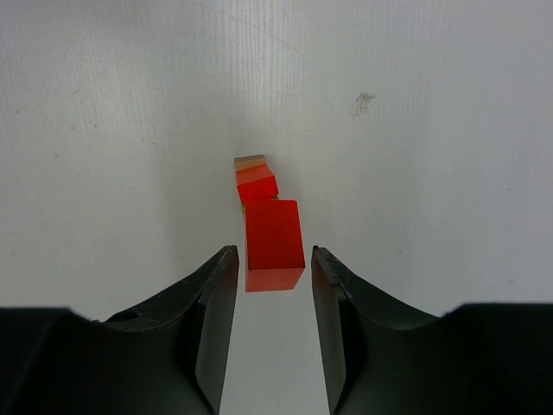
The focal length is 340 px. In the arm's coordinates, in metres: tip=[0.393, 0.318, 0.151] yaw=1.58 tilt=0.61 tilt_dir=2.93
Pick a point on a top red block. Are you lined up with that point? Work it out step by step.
Top red block: at (275, 245)
Spot straight below the gripper: (269, 242)
Offset right in the image ≈ 0.003 m
Offset up in the image ≈ -0.002 m
Image right, in the arm's axes = (cos(yaw), sin(yaw)) = (cos(1.58), sin(1.58)) = (-0.009, 1.000)
Image up, in the arm's axes = (-sin(yaw), cos(yaw)) = (-1.000, -0.009)
Move = offset right · image right + offset up · image up = 0.003 · (-0.009, 1.000) + (-0.002) · (-1.000, -0.009) = (0.002, 0.003) m
Goal = tip + move = (0.393, 0.318) + (0.002, 0.003) = (0.395, 0.321) m
Distance to move = √(0.002² + 0.003²) = 0.004 m
Lined up (within 0.02 m)? 0.004 < 0.02, so yes
